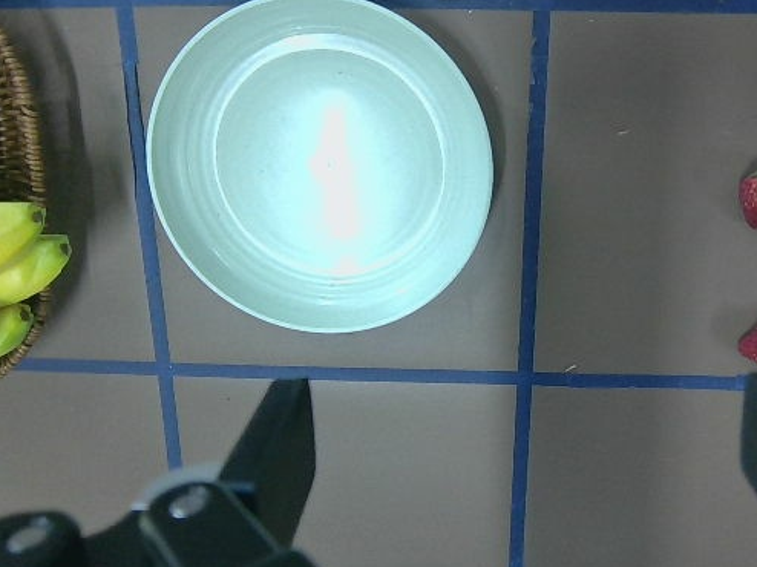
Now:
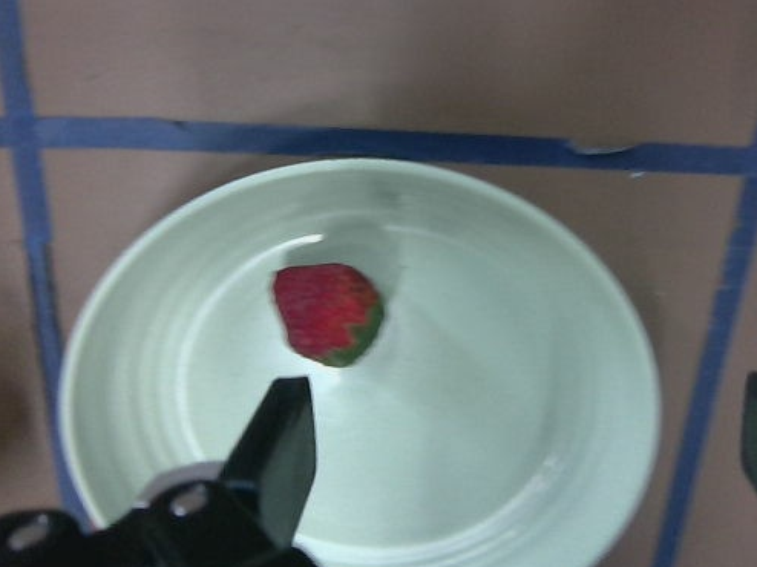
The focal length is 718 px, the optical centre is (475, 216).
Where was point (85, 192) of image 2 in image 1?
[155, 32]
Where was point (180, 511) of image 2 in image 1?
on the gripper
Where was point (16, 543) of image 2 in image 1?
on the gripper
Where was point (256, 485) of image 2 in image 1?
on the gripper
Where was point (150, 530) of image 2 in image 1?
on the gripper
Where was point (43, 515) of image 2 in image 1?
on the gripper
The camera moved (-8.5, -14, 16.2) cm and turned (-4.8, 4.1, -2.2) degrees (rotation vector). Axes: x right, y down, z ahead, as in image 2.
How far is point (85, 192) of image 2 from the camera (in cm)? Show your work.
Same point in image 1: (155, 32)
Lens distortion: small
Without the rotation = (155, 32) rotated by (4.8, -4.1, 2.2) degrees = (91, -56)
Parallax in y = -56 - 192 = -248 px
Pixels from centre = -56 - 216 = -272 px
Depth = (focal length × move down - pixels from centre × move ahead) / parallax = (718 × (-14) - (-272) × 16.2) / (-248) = (-10052 - (-4406.4)) / (-248) = -5645.6 / (-248) = 22.8 cm
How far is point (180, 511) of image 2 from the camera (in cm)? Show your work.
Same point in image 1: it moves with the camera, so can't triangulate
Estimated depth ≈ 9.5 cm
